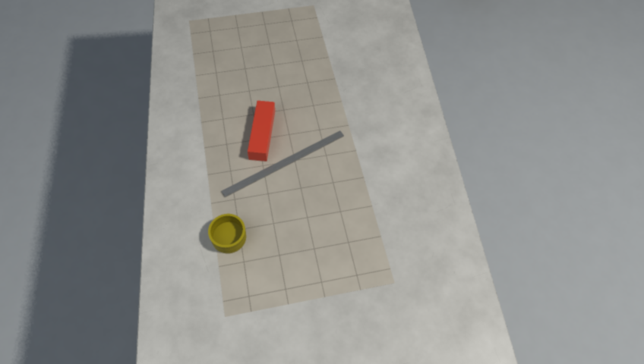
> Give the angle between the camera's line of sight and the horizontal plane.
61°
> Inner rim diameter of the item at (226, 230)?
5.2 centimetres
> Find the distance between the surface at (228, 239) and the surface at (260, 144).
18.2 centimetres
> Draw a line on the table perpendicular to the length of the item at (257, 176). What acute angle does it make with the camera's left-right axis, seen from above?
54°
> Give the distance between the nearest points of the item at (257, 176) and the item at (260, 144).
1.3 centimetres
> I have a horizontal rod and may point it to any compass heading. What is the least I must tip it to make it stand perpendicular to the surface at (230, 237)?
90°
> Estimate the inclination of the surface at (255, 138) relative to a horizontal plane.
0°
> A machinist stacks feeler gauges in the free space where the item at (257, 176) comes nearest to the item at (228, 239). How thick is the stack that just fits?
4.8 centimetres
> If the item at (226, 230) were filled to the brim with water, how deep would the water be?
2.3 centimetres
